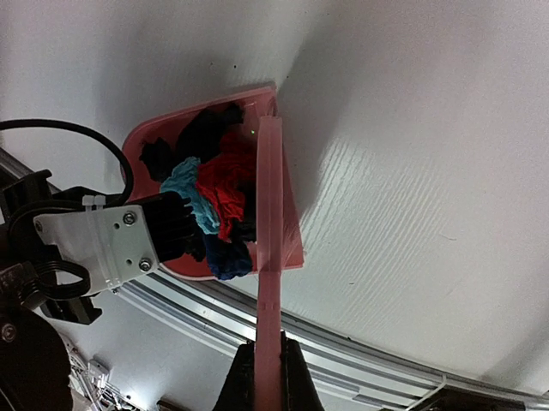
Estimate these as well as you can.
**Question:** Find the depth of the surface at column 437, row 239. (in meters)
**Answer:** 0.207 m.

**Question:** Which of the surface at column 413, row 102 and the pan at column 141, row 137 is the camera farther from?
**Answer:** The pan at column 141, row 137.

**Question:** Of the scraps at column 219, row 184 and the pink brush handle at column 268, row 342, which sits deeper in the scene?
**Answer:** The scraps.

**Question:** the camera and the surface at column 103, row 294 less than 0.2 m apart? Reply YES or NO.
**Answer:** NO.

**Question:** Tell me how far into the scene the surface at column 389, row 100 sits, measured from the camera. (in meters)
**Answer:** 0.175 m.

**Question:** Is the surface at column 383, row 109 more distant from the camera than 0.4 m? Reply YES or NO.
**Answer:** NO.

**Question:** How far back from the lens is the surface at column 78, row 52 in meters?
**Answer:** 0.215 m.

